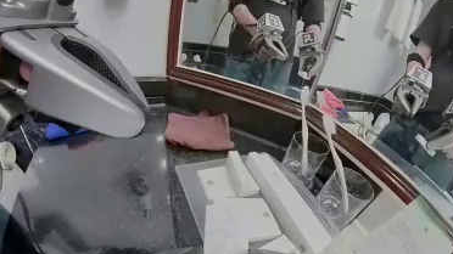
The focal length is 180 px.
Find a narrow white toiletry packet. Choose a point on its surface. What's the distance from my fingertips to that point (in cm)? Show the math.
Where the fingertips would meet: pixel (214, 240), depth ≈ 10.7 cm
Narrow white toiletry packet: pixel (244, 184), depth ≈ 27.3 cm
Forward = object depth − fingertip depth = 27.3 − 10.7 = 16.6 cm
Right of the fingertips ≈ 3.5 cm
Down from the fingertips ≈ -0.8 cm
Total distance = √(forward² + right² + down²) = √(16.6² + 3.5² + (-0.8)²) = 17.0 cm
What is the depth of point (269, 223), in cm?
23.0
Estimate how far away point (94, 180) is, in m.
0.290
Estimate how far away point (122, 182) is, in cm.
30.1
